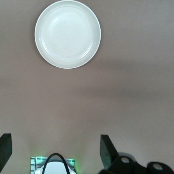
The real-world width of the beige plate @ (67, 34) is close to 19.8 cm.
